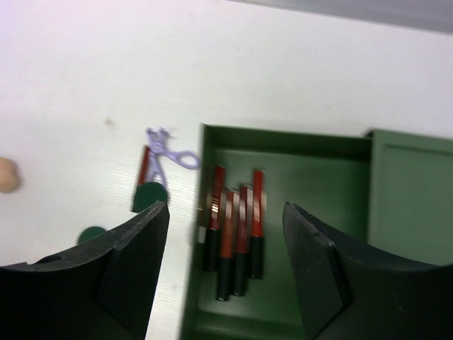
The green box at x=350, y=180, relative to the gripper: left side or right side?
right
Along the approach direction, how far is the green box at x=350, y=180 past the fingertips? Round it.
8 cm
